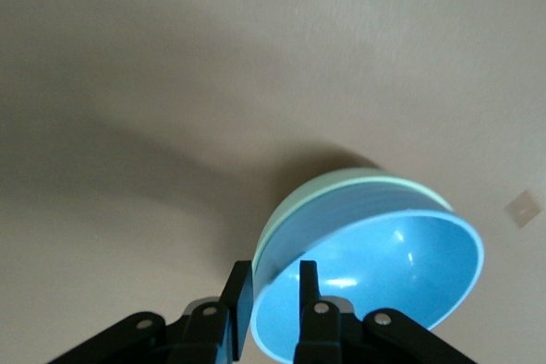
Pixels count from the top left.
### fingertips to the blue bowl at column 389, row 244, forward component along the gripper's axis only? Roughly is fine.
8 centimeters

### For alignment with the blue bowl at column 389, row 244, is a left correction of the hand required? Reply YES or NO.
NO

